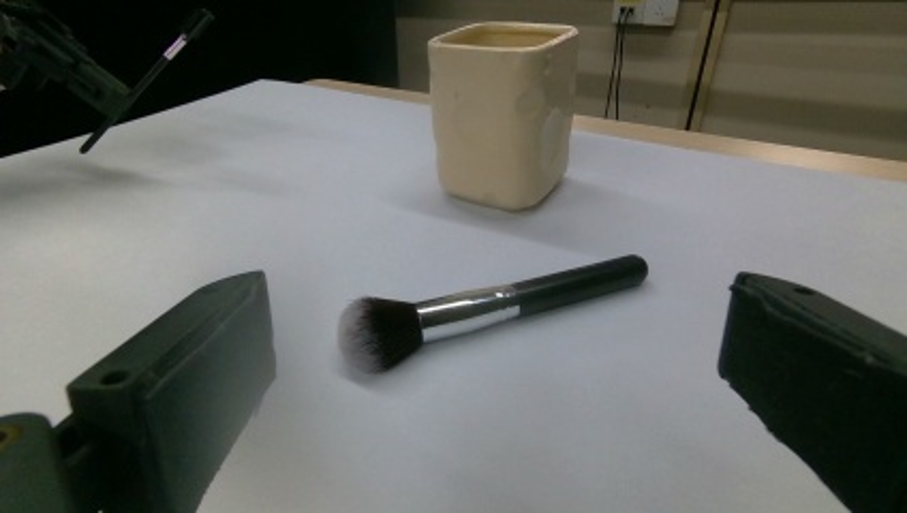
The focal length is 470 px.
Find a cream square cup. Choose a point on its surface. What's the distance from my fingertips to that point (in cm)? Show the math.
Where the fingertips would meet: pixel (489, 282), depth ≈ 11.2 cm
Cream square cup: pixel (501, 65), depth ≈ 26.7 cm
Ahead = object depth − fingertip depth = 26.7 − 11.2 = 15.5 cm
Right of the fingertips ≈ 1.9 cm
Down from the fingertips ≈ -11.6 cm
Distance = √(ahead² + right² + down²) = √(15.5² + 1.9² + (-11.6)²) = 19.5 cm
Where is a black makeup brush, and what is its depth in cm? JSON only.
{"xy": [386, 325], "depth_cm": 21.0}
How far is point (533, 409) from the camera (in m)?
0.20
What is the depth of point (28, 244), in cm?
33.2
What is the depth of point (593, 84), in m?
1.47
